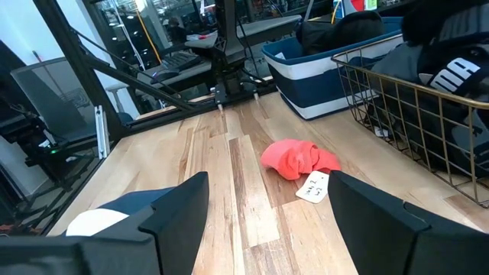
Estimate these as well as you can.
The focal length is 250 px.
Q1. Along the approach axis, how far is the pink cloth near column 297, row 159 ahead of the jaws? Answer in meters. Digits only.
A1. 0.212

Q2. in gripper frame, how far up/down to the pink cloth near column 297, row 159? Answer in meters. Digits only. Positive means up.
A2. -0.091

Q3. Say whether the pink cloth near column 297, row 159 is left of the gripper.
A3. no

